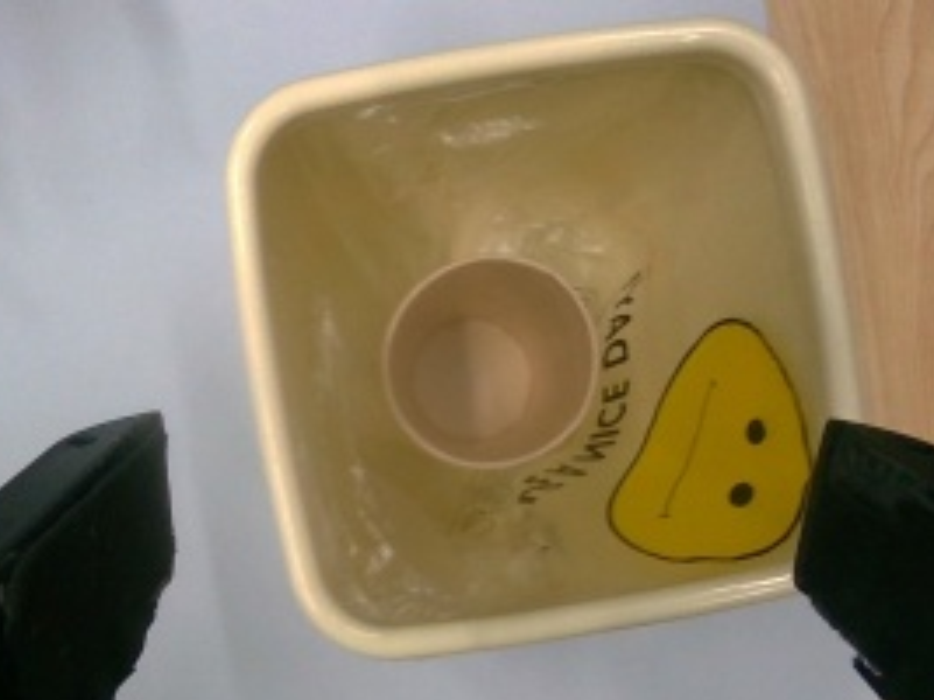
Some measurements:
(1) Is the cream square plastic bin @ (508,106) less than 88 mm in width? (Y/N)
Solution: N
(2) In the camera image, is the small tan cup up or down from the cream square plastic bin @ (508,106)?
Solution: down
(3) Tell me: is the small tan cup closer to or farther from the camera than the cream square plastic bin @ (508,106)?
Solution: farther
